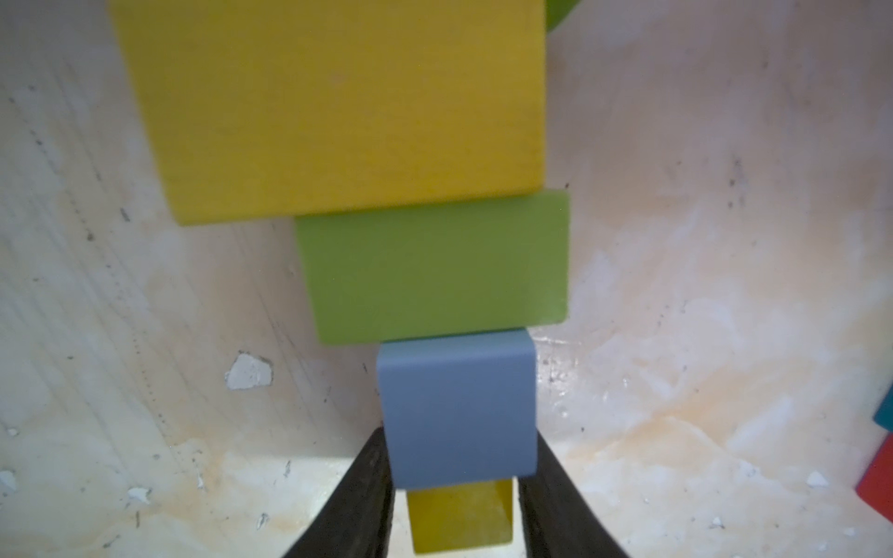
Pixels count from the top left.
The yellow rectangular wooden block near <460, 516> sits 22mm from the gripper's fingertips.
In the gripper's camera frame, the direction toward the green block near <448, 268> is up.
